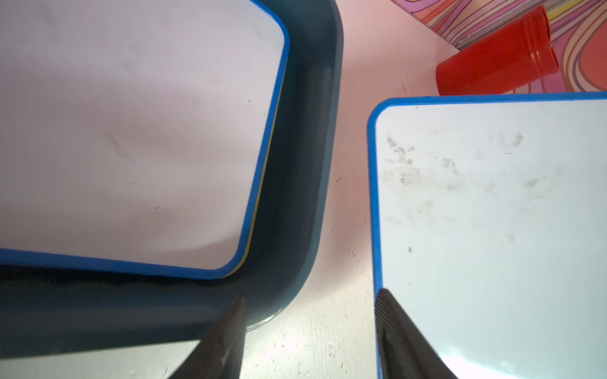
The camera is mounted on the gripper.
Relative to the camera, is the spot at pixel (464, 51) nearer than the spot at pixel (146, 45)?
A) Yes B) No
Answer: B)
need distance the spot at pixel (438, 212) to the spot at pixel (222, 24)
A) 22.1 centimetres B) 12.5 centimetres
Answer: A)
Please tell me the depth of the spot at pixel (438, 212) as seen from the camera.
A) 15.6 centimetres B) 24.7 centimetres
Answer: A)
